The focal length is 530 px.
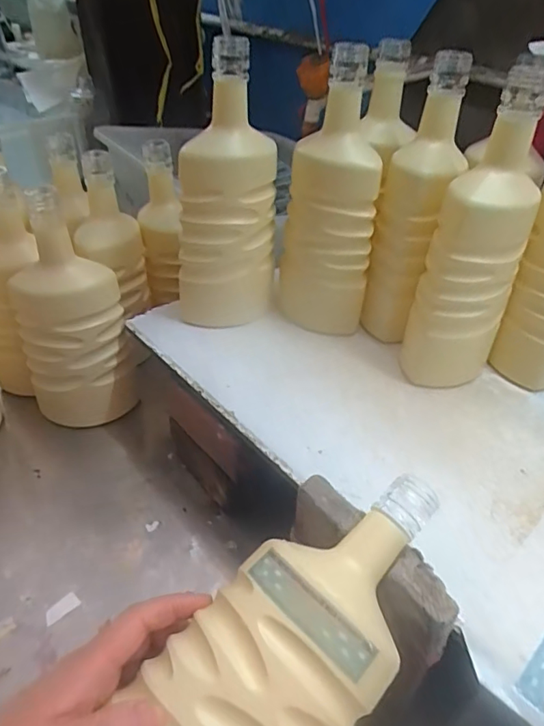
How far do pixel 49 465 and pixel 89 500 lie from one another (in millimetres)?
69

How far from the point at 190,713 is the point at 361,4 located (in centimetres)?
90.5

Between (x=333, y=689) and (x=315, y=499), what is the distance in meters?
0.112

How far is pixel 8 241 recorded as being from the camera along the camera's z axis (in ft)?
1.692

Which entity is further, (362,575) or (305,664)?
(362,575)

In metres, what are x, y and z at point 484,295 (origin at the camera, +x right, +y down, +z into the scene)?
(0.174, -0.055, 0.437)

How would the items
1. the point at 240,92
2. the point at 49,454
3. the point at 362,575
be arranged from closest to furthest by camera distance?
the point at 362,575 < the point at 240,92 < the point at 49,454

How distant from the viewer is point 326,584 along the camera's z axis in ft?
0.925

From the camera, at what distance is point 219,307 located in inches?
21.55

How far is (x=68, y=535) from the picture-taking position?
18.75 inches

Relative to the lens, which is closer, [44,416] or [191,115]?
[44,416]

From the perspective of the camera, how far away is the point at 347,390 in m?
0.473

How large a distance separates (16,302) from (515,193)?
0.442m

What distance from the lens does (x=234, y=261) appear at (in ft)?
1.640

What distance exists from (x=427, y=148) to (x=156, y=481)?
16.06 inches

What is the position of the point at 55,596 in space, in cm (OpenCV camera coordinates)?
(-17.7, 19.0, 43.4)

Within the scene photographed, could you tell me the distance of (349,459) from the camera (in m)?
0.410

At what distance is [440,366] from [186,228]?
0.262m

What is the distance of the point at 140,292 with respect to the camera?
2.052 ft

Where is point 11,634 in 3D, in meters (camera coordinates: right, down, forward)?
(-0.200, 0.209, 0.409)

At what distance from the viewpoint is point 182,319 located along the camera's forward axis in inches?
21.61

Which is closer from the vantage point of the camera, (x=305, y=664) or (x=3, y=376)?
(x=305, y=664)

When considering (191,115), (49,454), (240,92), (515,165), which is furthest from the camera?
(191,115)
